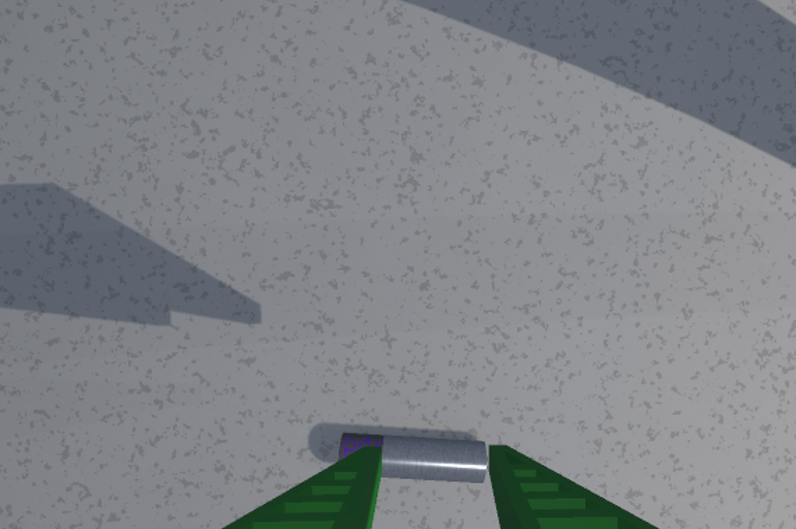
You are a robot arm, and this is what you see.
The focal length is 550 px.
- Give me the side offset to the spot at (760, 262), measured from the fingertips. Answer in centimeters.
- Right 15.5 cm.
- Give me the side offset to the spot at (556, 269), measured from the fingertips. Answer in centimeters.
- Right 5.8 cm.
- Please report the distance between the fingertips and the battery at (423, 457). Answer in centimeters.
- 9.0 cm.
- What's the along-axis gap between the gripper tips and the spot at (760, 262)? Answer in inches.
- 4.2 in.
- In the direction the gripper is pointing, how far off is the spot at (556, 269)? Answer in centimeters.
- 10.4 cm.
